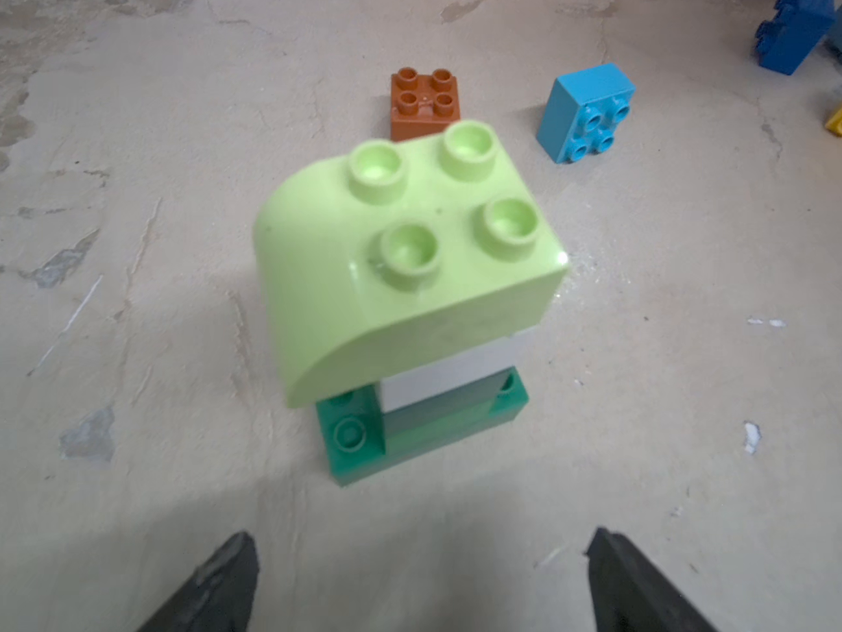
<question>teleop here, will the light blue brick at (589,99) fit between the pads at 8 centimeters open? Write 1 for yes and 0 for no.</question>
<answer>1</answer>
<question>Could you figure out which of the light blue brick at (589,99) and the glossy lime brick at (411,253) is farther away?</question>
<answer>light blue brick</answer>
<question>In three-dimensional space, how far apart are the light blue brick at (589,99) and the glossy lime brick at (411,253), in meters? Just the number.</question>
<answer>0.151</answer>
